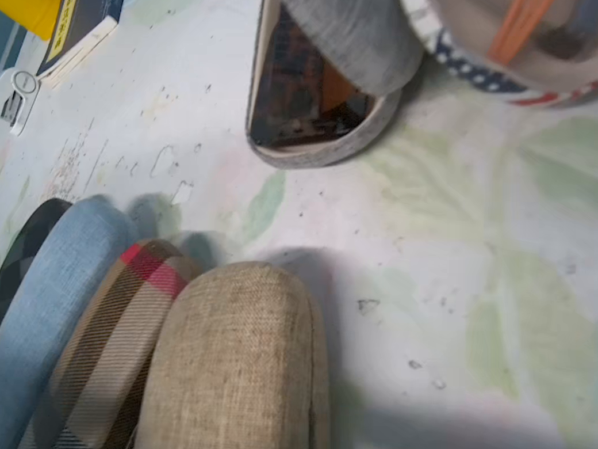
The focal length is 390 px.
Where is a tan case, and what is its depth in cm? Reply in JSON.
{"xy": [237, 381], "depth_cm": 10.5}
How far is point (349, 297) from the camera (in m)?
0.13
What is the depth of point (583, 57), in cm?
9.2
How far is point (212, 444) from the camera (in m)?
0.10
